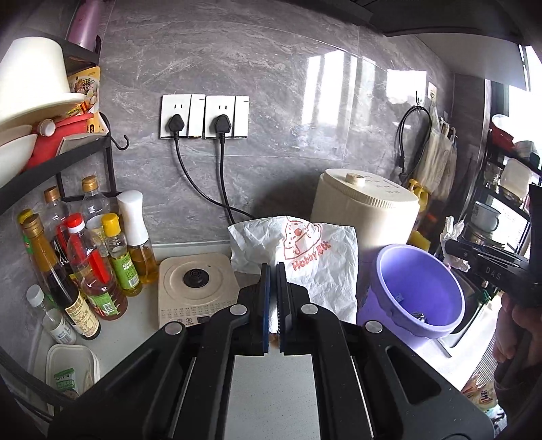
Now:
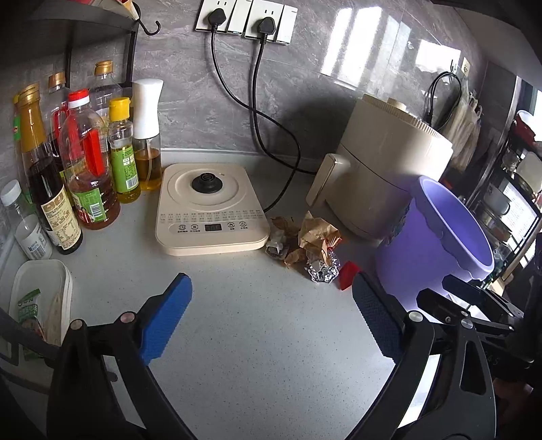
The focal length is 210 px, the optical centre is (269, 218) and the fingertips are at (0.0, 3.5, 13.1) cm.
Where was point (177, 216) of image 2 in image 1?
[174, 311]
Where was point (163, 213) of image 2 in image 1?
[163, 309]
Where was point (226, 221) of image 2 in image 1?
[214, 312]
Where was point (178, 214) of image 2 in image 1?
[175, 309]
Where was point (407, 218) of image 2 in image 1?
[368, 295]
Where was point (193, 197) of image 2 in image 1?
[186, 292]
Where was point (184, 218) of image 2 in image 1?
[180, 313]
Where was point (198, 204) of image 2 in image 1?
[190, 299]
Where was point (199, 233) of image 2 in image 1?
[193, 325]
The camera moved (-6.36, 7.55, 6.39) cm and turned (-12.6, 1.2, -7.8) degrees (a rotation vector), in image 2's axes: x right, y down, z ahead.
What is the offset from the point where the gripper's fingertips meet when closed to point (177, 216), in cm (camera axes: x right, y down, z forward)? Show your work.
Match in image 1: (174, 311)
Lens distortion: too large to triangulate
Depth by eye ≈ 29.8 cm
Right of the camera ≈ -14.2 cm
Down from the camera ≈ -0.4 cm
From the fingertips = (right, down, depth) - fingertips = (-14.2, -0.4, 29.8) - (0.0, 3.5, 13.1) = (-14.2, -3.9, 16.7) cm
Between the fingers? no
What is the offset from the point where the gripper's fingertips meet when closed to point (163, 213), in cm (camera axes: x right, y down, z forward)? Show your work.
Match in image 1: (163, 309)
Lens distortion: too large to triangulate
Depth by eye ≈ 29.4 cm
Right of the camera ≈ -16.5 cm
Down from the camera ≈ -0.8 cm
From the fingertips = (right, down, depth) - fingertips = (-16.5, -0.8, 29.4) - (0.0, 3.5, 13.1) = (-16.5, -4.3, 16.3) cm
Between the fingers? no
